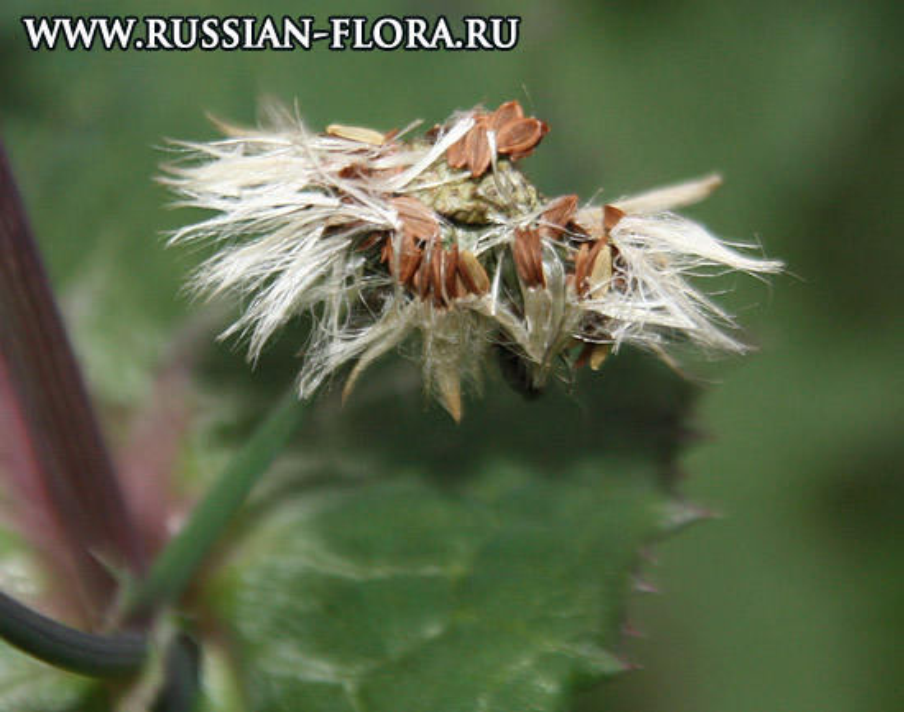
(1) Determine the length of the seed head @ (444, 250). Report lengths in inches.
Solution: 1.0 in
